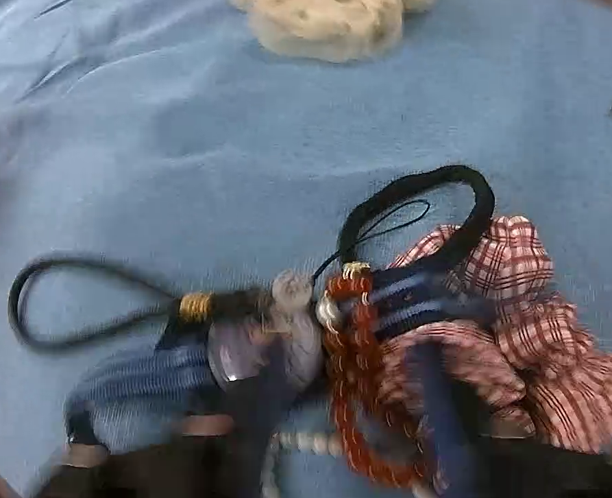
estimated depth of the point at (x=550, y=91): 7 in
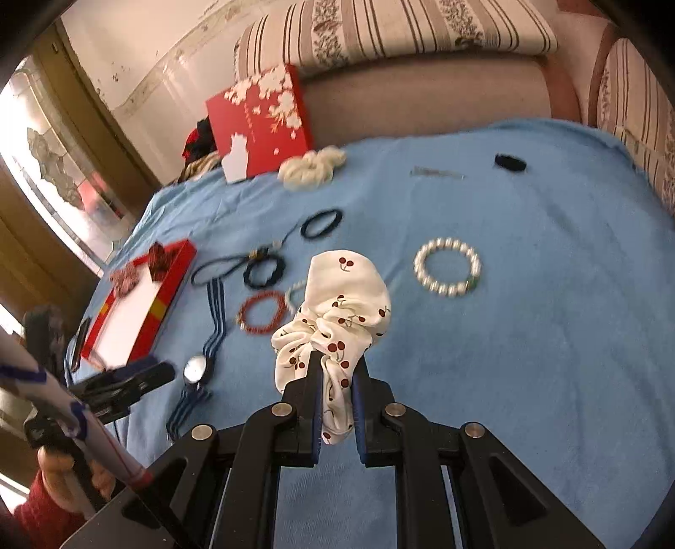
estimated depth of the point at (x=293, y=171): 16 in
